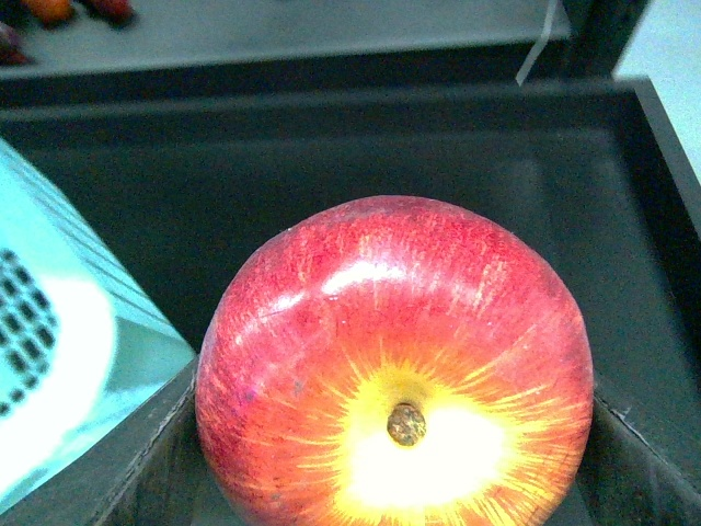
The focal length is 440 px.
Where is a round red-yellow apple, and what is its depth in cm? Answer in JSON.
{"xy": [395, 372], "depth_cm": 6.6}
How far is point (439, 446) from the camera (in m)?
0.068
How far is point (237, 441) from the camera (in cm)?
6.8
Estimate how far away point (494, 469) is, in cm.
6.8
